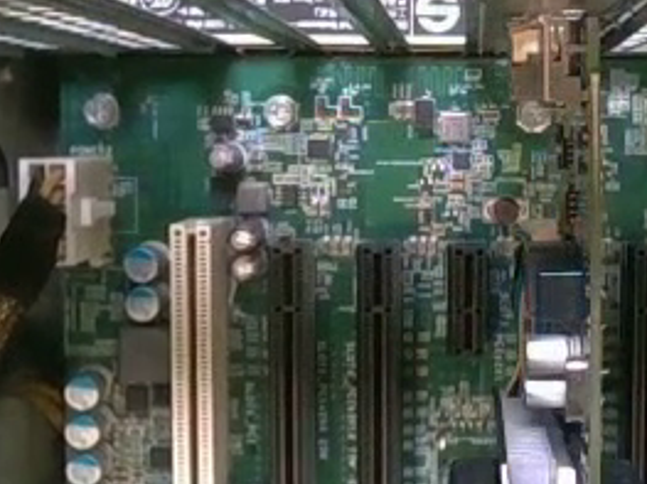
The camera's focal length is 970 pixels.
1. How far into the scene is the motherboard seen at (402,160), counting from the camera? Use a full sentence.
Looking through the camera, the motherboard seen at (402,160) is about 22.5 cm away.
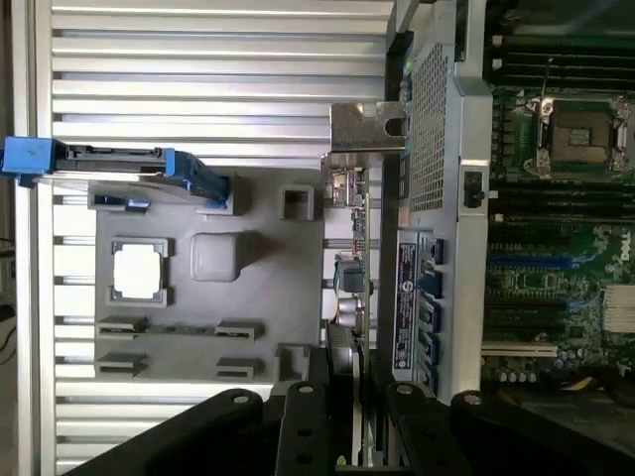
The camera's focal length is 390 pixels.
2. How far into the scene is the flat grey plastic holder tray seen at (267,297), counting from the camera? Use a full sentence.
Looking through the camera, the flat grey plastic holder tray seen at (267,297) is about 37.7 cm away.
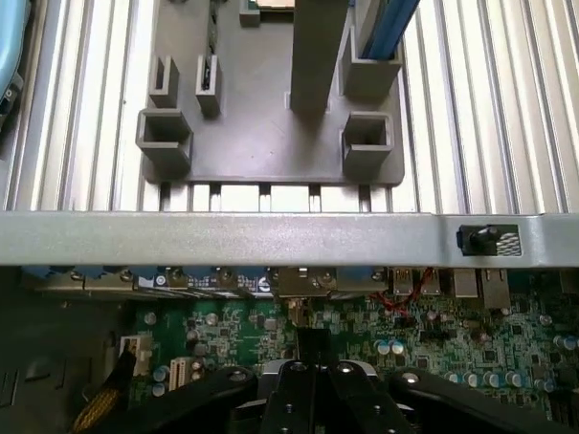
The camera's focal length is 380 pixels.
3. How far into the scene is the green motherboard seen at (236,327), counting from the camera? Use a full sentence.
Looking through the camera, the green motherboard seen at (236,327) is about 25.2 cm away.
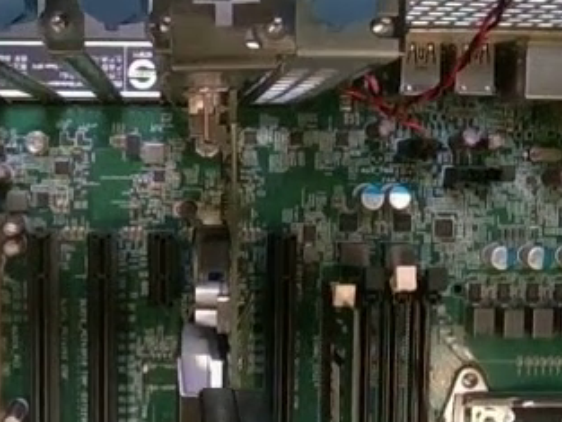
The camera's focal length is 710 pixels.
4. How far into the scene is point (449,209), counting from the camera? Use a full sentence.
Looking through the camera, point (449,209) is about 25.6 cm away.
